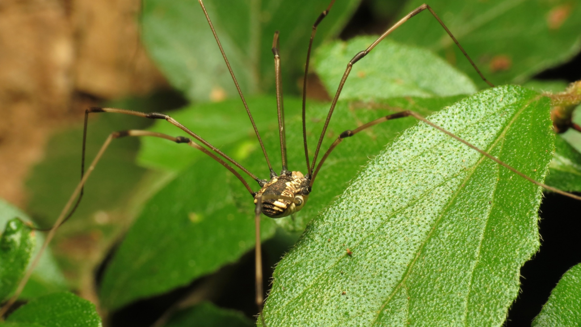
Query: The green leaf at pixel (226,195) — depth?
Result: I'd estimate 62 mm.
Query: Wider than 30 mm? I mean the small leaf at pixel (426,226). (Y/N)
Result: N
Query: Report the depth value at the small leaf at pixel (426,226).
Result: Around 44 mm.
